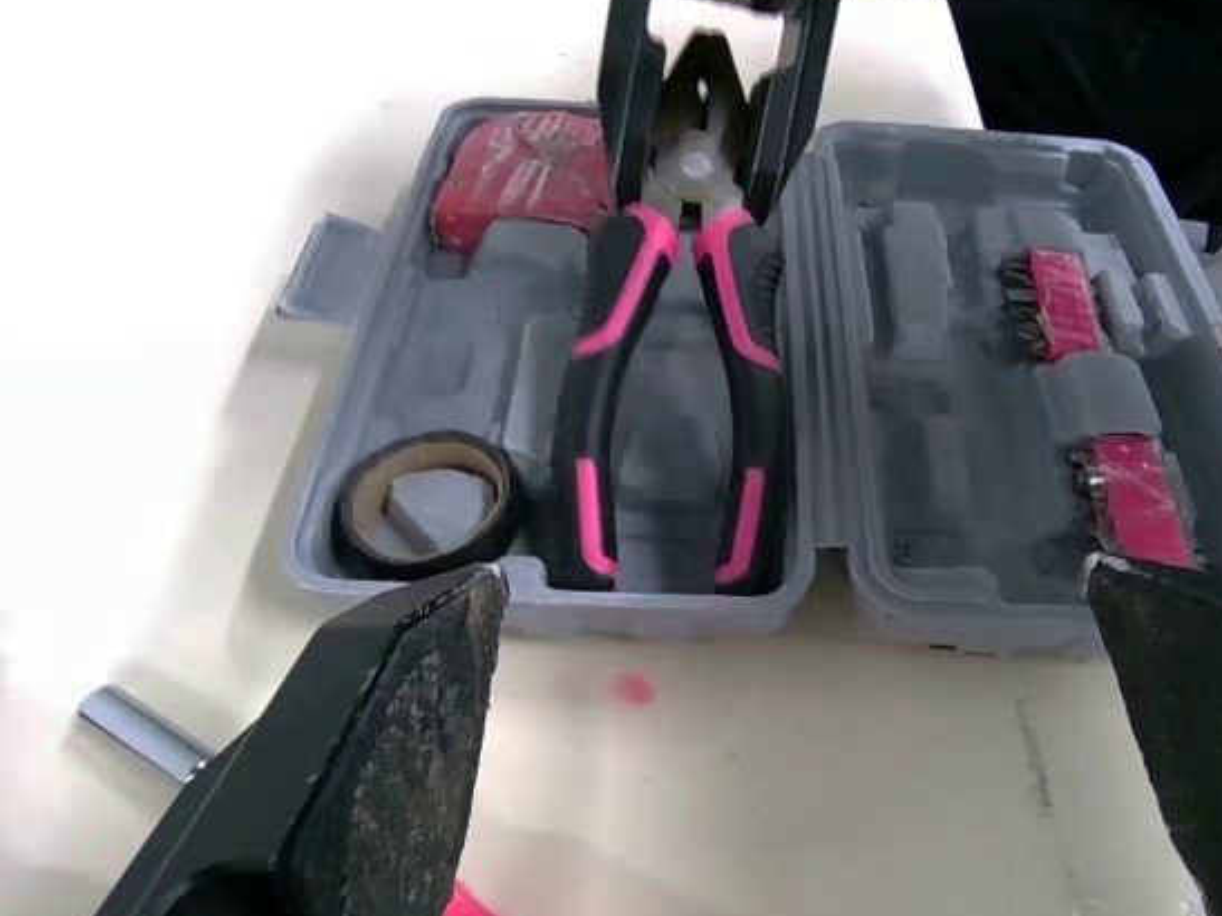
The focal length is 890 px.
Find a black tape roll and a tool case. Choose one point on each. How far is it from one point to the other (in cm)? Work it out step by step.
Black tape roll: pixel (425, 452), depth ≈ 21.7 cm
Tool case: pixel (934, 434), depth ≈ 23.4 cm
Offset in the image plane ≈ 12.9 cm
Depth offset = 23.4 - 21.7 = 1.7 cm
Total distance = √(offset in the image plane² + depth offset²) = √(12.9² + 1.7²) = 13.0 cm
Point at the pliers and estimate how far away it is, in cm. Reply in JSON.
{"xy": [702, 110], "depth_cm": 22.8}
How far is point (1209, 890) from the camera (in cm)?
7.9
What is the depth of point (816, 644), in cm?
20.4
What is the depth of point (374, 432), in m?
0.224
